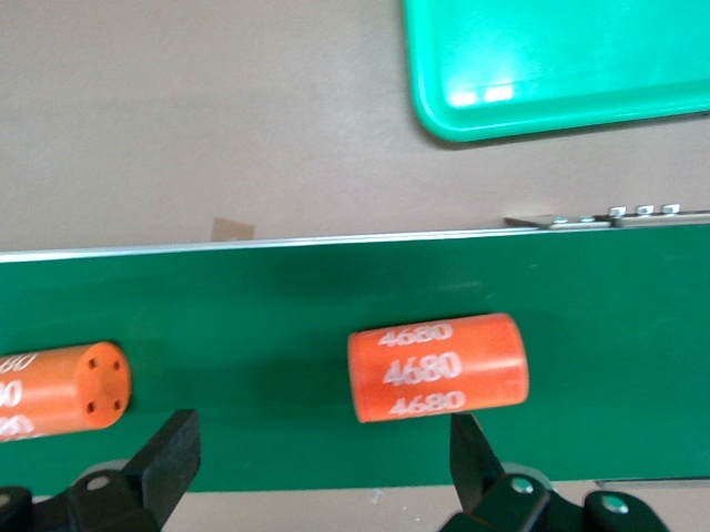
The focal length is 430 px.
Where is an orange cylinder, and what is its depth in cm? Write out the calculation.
Position in the image: (447, 366)
Edge pixels: (351, 378), (525, 356)
Size in pixels = √((525 − 351)² + (378 − 356)²) = 175 px
True size ≈ 8.4 cm
Distance = focal length × true size ÷ size in pixels = 430 × 8.4 ÷ 175 = 20.6 cm
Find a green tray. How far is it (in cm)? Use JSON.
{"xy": [514, 67], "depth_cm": 27.4}
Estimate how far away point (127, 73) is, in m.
0.28
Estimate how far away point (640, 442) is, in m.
0.25
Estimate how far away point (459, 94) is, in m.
0.28
